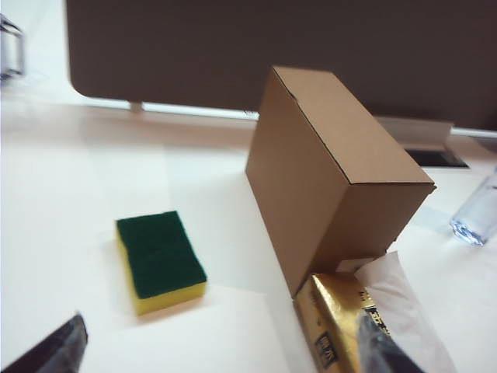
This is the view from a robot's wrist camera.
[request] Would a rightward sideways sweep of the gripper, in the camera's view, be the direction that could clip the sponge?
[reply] no
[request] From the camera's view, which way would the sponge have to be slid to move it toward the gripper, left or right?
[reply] right
